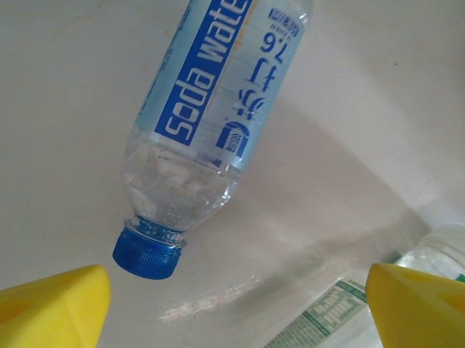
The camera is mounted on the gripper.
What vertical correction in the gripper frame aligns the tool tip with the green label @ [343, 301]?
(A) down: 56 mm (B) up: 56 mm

(A) down: 56 mm

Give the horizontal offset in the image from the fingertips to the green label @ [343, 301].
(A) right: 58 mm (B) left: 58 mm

(A) right: 58 mm

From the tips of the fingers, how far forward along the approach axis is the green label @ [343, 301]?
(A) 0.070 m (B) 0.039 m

(B) 0.039 m

